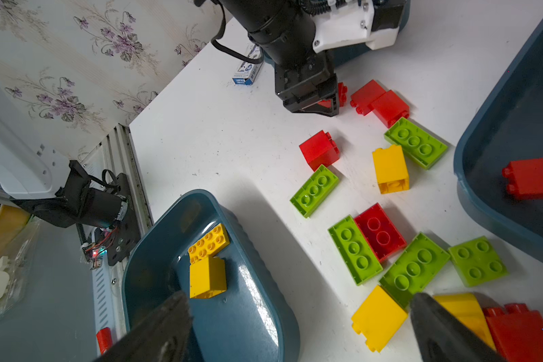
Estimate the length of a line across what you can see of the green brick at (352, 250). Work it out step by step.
Actual span ≈ 3.1 cm
Opposite edges: (342, 257), (367, 242)
Span in the image = sqrt((367 - 342)^2 + (257 - 242)^2) = 29 px
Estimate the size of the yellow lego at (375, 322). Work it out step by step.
Actual span ≈ 3.8 cm
Opposite edges: (364, 336), (393, 300)
Span in the image = sqrt((393 - 364)^2 + (336 - 300)^2) = 46 px
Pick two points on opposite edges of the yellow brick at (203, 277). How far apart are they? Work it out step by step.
Actual span ≈ 4.4 cm
Opposite edges: (189, 277), (225, 277)
Span in the image = 225 - 189 = 36 px
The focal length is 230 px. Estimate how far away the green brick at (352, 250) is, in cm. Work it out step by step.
Distance = focal length * actual span / span in the image = 230 * 3.1 / 29 = 24.6 cm
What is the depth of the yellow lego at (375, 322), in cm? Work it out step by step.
Distance = focal length * actual span / span in the image = 230 * 3.8 / 46 = 19.0 cm
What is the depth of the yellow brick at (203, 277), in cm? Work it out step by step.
Distance = focal length * actual span / span in the image = 230 * 4.4 / 36 = 28.1 cm
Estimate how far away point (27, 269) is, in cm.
54.6
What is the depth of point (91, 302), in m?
0.404
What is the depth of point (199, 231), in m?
0.359
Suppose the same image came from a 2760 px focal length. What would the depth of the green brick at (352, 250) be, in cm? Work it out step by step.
Distance = focal length * actual span / span in the image = 2760 * 3.1 / 29 = 295.0 cm
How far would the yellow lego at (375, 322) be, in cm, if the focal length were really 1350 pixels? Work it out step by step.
Distance = focal length * actual span / span in the image = 1350 * 3.8 / 46 = 111.5 cm
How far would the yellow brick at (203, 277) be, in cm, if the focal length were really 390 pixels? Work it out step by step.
Distance = focal length * actual span / span in the image = 390 * 4.4 / 36 = 47.7 cm
